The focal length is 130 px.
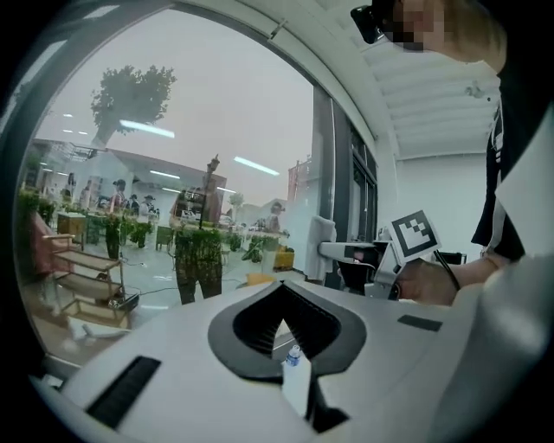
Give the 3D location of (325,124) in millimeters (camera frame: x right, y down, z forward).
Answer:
(429, -862, 984)

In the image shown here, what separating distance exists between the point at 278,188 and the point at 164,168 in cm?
57.6

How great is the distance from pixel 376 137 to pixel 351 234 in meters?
1.627

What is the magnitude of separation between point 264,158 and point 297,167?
0.239 metres

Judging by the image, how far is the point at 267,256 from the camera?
27.67 inches

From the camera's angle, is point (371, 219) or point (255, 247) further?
point (371, 219)

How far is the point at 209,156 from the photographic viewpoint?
0.537 meters

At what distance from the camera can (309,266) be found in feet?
0.782

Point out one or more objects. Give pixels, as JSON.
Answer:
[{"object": "glass", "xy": [130, 173]}]

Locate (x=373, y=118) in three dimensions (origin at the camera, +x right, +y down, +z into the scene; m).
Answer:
(1.152, -1.232, 1.128)

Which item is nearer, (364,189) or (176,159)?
(176,159)

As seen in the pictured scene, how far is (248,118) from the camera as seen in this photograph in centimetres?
62.3

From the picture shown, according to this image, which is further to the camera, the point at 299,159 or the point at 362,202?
the point at 362,202

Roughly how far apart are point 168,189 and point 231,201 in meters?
0.281

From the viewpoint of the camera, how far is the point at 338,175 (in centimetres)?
87.7

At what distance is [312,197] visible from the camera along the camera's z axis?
0.890 metres

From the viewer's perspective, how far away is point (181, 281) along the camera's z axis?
1.484 ft

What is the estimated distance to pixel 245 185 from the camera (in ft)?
2.086
